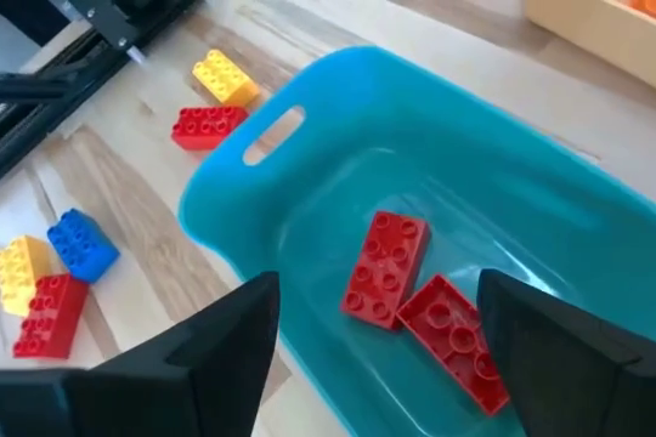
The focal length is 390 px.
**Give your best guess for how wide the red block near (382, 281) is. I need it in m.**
0.033 m

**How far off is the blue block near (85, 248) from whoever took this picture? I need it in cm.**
30.9 cm

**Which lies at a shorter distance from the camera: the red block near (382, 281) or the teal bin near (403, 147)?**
the red block

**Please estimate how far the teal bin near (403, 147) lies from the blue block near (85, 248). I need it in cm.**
25.9 cm

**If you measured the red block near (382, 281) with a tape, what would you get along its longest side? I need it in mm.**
62 mm

